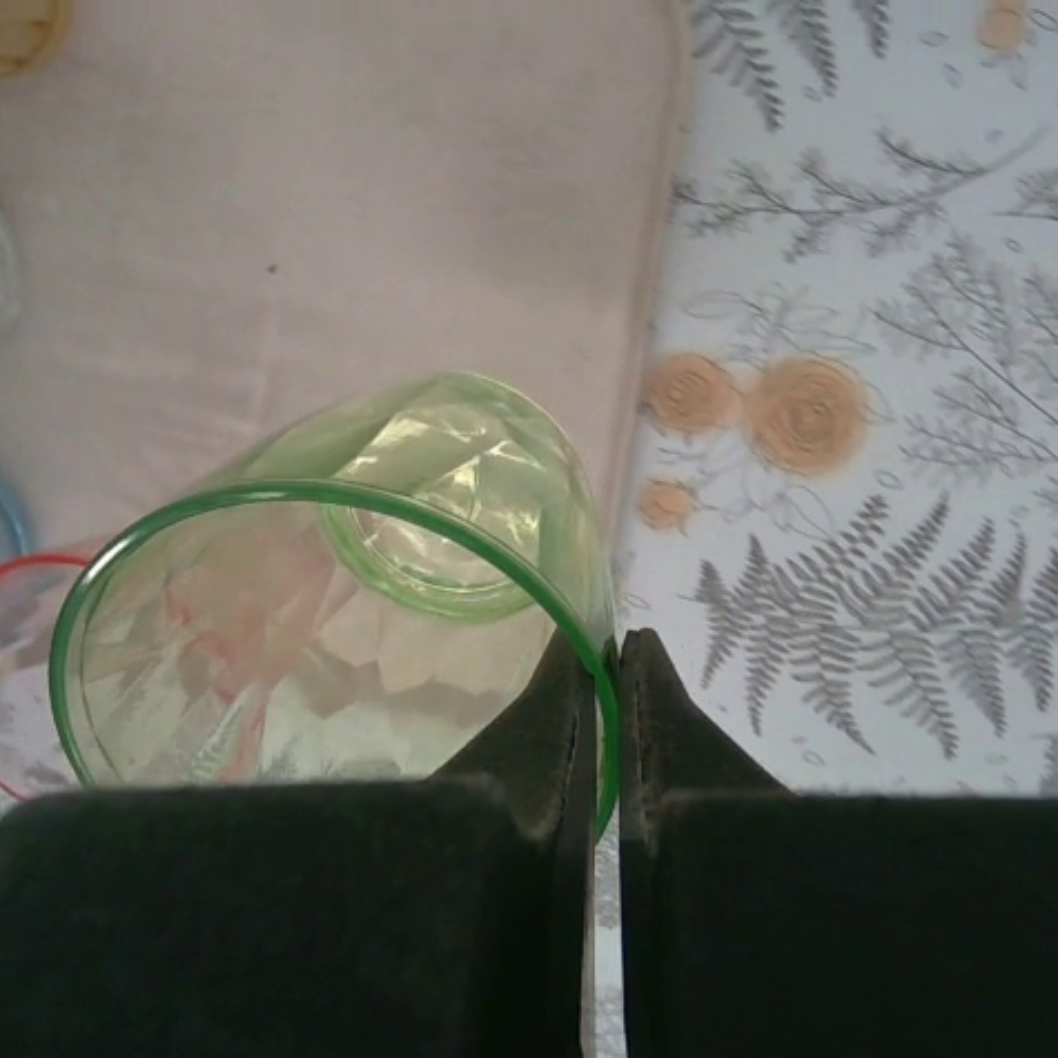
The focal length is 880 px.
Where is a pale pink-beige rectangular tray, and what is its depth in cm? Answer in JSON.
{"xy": [281, 206], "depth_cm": 28.9}
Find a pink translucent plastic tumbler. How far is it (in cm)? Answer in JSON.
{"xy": [5, 702], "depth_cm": 35.4}
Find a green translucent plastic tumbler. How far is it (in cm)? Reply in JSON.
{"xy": [350, 595], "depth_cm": 18.0}
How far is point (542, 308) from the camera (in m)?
0.291
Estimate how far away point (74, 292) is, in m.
0.302
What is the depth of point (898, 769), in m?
0.330
